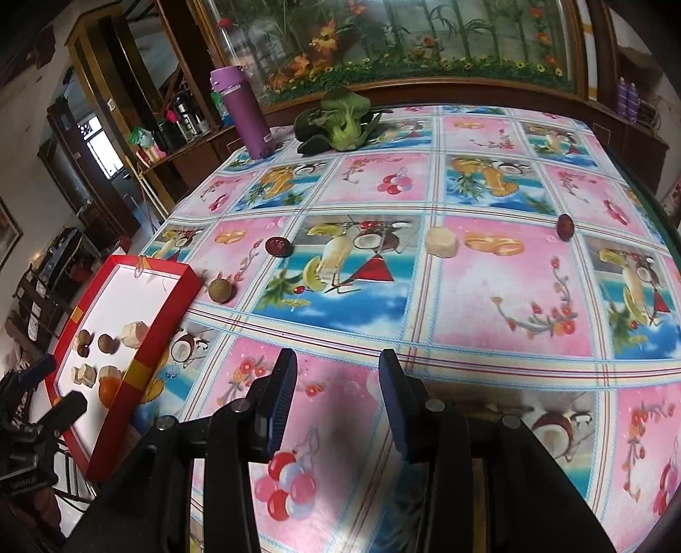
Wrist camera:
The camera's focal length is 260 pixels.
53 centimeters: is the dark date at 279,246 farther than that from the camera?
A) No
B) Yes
A) No
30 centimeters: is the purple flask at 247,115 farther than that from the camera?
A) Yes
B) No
A) Yes
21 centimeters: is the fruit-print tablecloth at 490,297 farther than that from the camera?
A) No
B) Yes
A) No
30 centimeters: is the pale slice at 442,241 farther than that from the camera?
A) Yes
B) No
B) No
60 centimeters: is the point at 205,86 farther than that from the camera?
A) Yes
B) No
A) Yes
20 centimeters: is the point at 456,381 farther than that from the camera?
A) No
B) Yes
A) No
